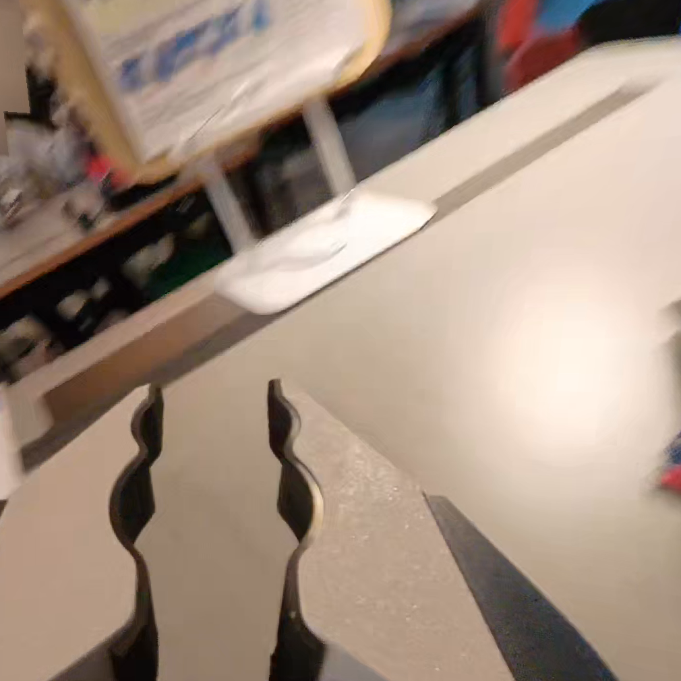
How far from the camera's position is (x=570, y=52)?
329.8 cm

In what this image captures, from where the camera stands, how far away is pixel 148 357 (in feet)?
1.898

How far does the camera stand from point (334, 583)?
7.5cm

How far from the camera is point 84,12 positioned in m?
0.536

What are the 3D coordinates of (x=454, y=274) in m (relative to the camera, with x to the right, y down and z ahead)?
(0.098, -0.054, 0.569)

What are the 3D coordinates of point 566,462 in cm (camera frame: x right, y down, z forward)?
(13.1, 7.8, 35.6)

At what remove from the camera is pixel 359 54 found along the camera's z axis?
683mm

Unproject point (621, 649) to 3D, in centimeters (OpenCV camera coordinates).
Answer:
(12.6, 14.4, 26.0)

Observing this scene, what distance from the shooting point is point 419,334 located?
0.500 metres

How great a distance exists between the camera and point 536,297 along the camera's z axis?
0.506 metres

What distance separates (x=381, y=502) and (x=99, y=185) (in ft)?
6.466

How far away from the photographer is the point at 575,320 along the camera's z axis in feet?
1.539

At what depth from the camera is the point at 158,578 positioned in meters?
0.329
